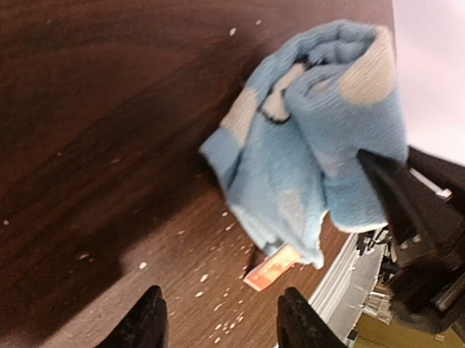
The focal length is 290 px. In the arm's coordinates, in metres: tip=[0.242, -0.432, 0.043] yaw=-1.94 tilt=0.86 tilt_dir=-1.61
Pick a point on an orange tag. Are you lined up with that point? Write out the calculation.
Orange tag: at (276, 265)
Where the gripper would land if lowered vertically: (164, 265)
Error right in the image ≈ 0.066 m
Error up in the image ≈ -0.023 m
Image right, in the arm's axes = (cos(yaw), sin(yaw)) = (cos(-1.94), sin(-1.94)) = (-0.361, -0.933)
Image up, in the arm's axes = (-sin(yaw), cos(yaw)) = (0.933, -0.361)
Move = error right × image right + error up × image up = 0.066 × (-0.361, -0.933) + (-0.023) × (0.933, -0.361) = (-0.045, -0.053) m
Goal = tip + move = (0.242, -0.432) + (-0.045, -0.053) = (0.197, -0.485) m
Length of the move = √((-0.045)² + (-0.053)²) = 0.070 m
Lined up (within 0.02 m)? 0.070 ≥ 0.02, so no
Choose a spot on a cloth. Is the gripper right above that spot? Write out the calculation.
Cloth: at (319, 102)
Where the gripper would land if lowered vertically: (164, 265)
Error right in the image ≈ 0.056 m
Error up in the image ≈ 0.070 m
Image right, in the arm's axes = (cos(yaw), sin(yaw)) = (cos(-1.94), sin(-1.94)) = (-0.361, -0.933)
Image up, in the arm's axes = (-sin(yaw), cos(yaw)) = (0.933, -0.361)
Move = error right × image right + error up × image up = 0.056 × (-0.361, -0.933) + 0.070 × (0.933, -0.361) = (0.045, -0.078) m
Goal = tip + move = (0.242, -0.432) + (0.045, -0.078) = (0.287, -0.510) m
Length of the move = √(0.045² + (-0.078)²) = 0.090 m
Lined up (within 0.02 m)? 0.090 ≥ 0.02, so no
